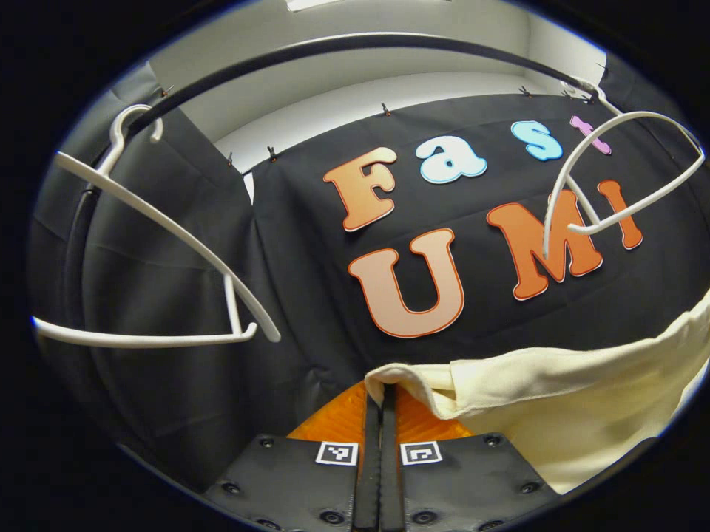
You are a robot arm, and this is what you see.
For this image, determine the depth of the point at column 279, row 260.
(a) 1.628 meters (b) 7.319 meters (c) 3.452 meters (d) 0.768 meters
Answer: (d)
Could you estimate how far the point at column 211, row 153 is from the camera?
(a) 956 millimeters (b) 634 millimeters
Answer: (b)
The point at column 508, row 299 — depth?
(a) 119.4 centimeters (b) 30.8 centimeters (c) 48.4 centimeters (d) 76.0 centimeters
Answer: (c)
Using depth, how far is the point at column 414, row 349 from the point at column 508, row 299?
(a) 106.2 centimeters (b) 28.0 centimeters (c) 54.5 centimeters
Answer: (b)
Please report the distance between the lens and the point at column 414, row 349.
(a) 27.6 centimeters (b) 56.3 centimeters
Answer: (b)
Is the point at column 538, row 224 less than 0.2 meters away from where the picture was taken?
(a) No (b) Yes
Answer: (a)
